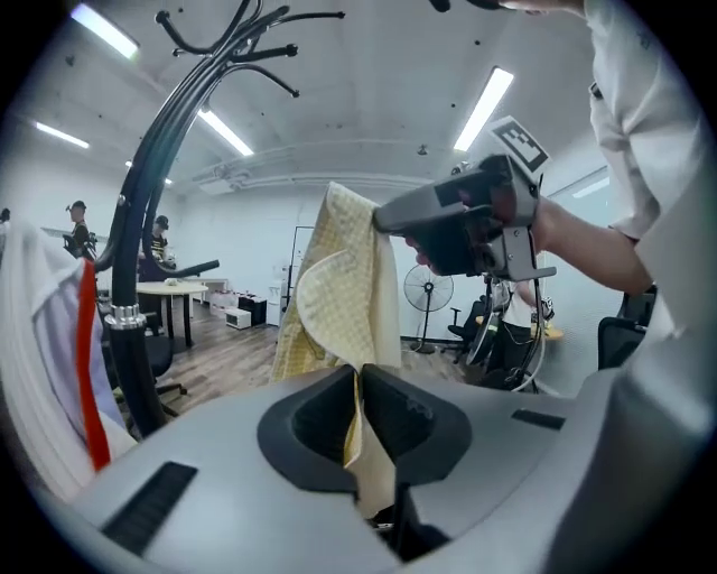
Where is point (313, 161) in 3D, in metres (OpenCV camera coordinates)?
(-0.939, -2.539, 3.034)

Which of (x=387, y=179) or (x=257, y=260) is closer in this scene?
(x=387, y=179)

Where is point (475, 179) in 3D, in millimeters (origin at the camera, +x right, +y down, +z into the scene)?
(103, -91, 118)

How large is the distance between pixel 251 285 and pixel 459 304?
417.8cm

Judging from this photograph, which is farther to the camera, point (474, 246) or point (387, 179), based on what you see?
point (387, 179)

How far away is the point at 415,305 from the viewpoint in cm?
279.2

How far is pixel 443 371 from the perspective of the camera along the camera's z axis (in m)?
1.885

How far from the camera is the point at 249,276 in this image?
3263 millimetres

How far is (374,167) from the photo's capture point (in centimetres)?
301.3

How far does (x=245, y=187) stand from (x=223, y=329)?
290.9cm

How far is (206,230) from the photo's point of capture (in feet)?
11.265

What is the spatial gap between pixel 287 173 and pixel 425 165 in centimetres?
283.5

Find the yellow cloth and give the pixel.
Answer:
(342, 292)

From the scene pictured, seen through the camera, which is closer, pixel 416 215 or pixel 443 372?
pixel 416 215

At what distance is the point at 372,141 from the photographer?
2006mm

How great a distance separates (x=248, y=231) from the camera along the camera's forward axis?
3.301m

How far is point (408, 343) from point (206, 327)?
350.3cm

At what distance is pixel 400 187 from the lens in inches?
107.63
